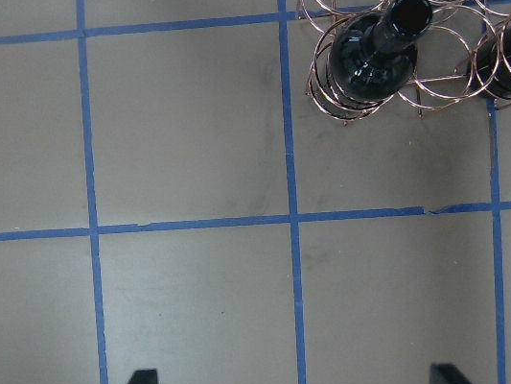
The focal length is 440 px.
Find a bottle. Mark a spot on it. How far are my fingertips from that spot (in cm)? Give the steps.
Where the fingertips would meet: pixel (291, 376), depth: about 16.0 cm
Bottle: pixel (374, 54), depth: about 33.4 cm
Forward = object depth - fingertip depth = 33.4 - 16.0 = 17.4 cm
Right of the fingertips: about 7.4 cm
Down from the fingertips: about -17.7 cm
Straight-line distance = sqrt(forward^2 + right^2 + down^2) = sqrt(17.4^2 + 7.4^2 + (-17.7)^2) = 25.9 cm
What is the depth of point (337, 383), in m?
0.538
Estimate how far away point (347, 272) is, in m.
0.533
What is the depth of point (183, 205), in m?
0.537
